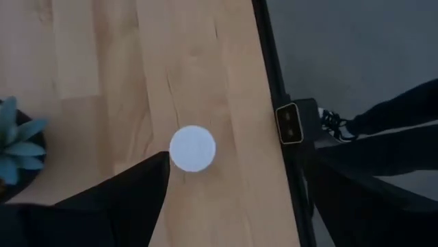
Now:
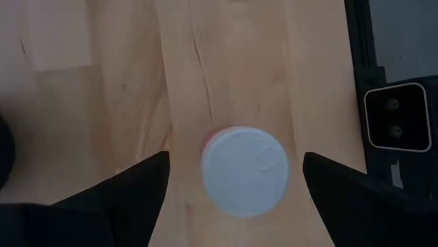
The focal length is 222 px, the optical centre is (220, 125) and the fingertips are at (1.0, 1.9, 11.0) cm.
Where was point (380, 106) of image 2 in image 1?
[283, 117]
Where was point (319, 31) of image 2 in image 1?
[248, 74]
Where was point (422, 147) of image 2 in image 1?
[299, 139]
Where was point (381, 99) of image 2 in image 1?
[283, 113]
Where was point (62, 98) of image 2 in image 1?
[78, 117]
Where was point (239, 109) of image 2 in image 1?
[197, 122]
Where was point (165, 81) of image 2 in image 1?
[149, 105]
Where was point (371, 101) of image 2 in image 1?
[279, 115]
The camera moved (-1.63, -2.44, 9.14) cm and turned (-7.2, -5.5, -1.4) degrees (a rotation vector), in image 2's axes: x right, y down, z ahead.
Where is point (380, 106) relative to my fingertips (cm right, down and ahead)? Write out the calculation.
Match in image 1: (283, 117)
Lens distortion: small
Corrected for the turn = (283, 117) rotated by (7.2, 5.5, 1.4) degrees = (308, 90)
Parallax in x = 308 − 380 = -72 px
Pixels from centre = 308 − 220 = 88 px
Depth = (focal length × move right − pixels from centre × move ahead) ÷ parallax = (222 × (-1.63) − 88 × 9.14) ÷ (-72) = (-361.86 − 804.32) ÷ (-72) = -1166.18 ÷ (-72) = 16.2 cm
Right of the camera = (x − centre x) × depth ÷ focal length = (380 − 220) × 16.2 ÷ 222 = 11.7 cm
Down from the camera = (y − centre y) × depth ÷ focal length = (106 − 125) × 16.2 ÷ 222 = -1.4 cm
From the fingertips = (right, down, depth) − fingertips = (11.7, -1.4, 16.2) − (1.0, 1.9, 11.0) = (10.7, -3.3, 5.2) cm
Would the fingertips close on that exact spot? no
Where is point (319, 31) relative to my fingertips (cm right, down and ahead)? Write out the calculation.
Match in image 1: (248, 74)
Lens distortion: small
Corrected for the turn = (248, 74) rotated by (7.2, 5.5, 1.4) degrees = (273, 43)
Parallax in x = 273 − 319 = -46 px
Pixels from centre = 273 − 220 = 53 px
Depth = (focal length × move right − pixels from centre × move ahead) ÷ parallax = (222 × (-1.63) − 53 × 9.14) ÷ (-46) = (-361.86 − 484.42) ÷ (-46) = -846.28 ÷ (-46) = 18.4 cm
Right of the camera = (x − centre x) × depth ÷ focal length = (319 − 220) × 18.4 ÷ 222 = 8.2 cm
Down from the camera = (y − centre y) × depth ÷ focal length = (31 − 125) × 18.4 ÷ 222 = -7.8 cm
From the fingertips = (right, down, depth) − fingertips = (8.2, -7.8, 18.4) − (1.0, 1.9, 11.0) = (7.2, -9.7, 7.4) cm
Would the fingertips close on that exact spot? no
